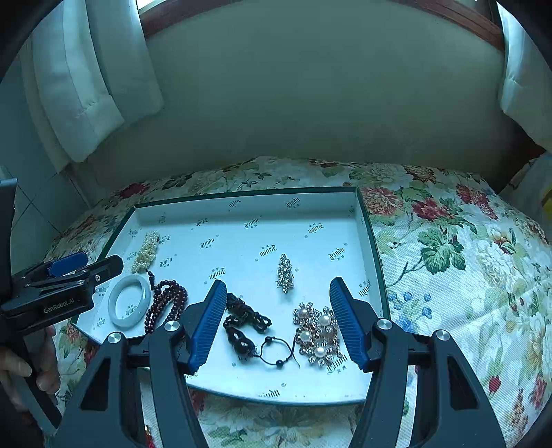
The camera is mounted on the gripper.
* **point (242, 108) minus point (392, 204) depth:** 3.7 inches
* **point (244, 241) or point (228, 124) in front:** Point (244, 241)
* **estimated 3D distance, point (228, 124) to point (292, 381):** 17.4 inches
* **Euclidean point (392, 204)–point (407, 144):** 8.6 inches
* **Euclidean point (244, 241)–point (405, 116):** 15.9 inches
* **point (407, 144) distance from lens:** 14.9 inches
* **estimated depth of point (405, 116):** 13.2 inches
